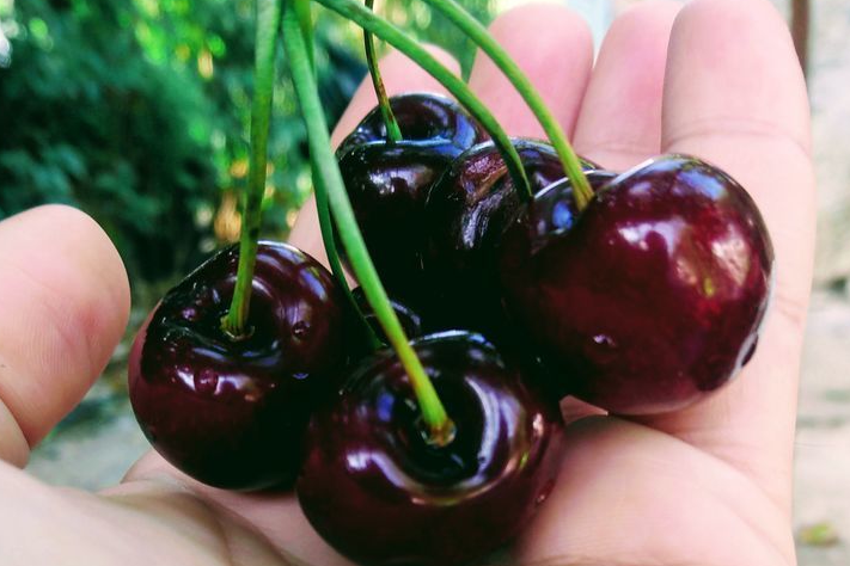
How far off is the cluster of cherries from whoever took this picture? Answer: About 18.8 centimeters
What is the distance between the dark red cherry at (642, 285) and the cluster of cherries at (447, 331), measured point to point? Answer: About 2.0 centimeters
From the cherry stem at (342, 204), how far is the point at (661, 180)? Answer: About 3.2 centimeters
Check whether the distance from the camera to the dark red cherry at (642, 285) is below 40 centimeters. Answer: Yes
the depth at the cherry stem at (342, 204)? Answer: About 17.6 centimeters
